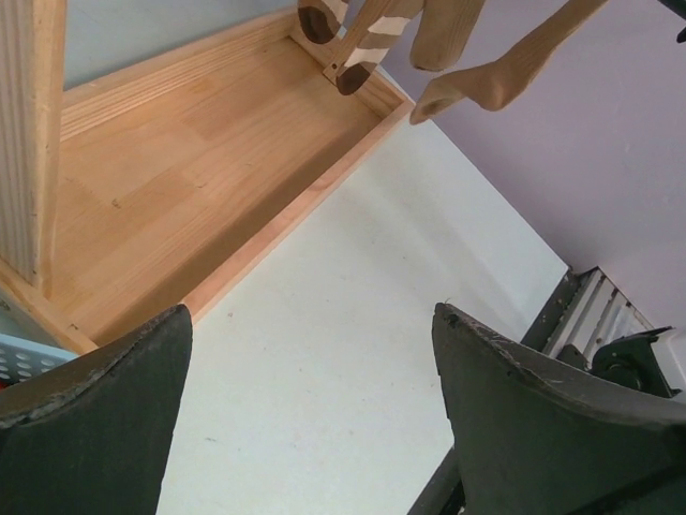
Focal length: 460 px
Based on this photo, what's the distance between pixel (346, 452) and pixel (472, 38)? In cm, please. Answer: 67.0
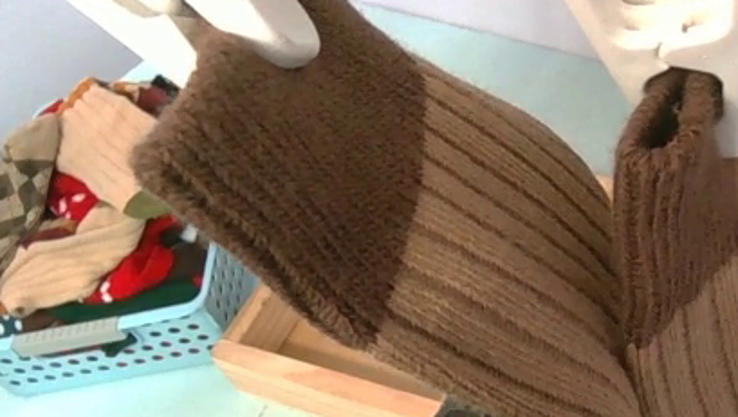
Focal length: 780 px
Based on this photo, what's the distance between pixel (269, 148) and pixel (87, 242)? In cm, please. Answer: 58.6
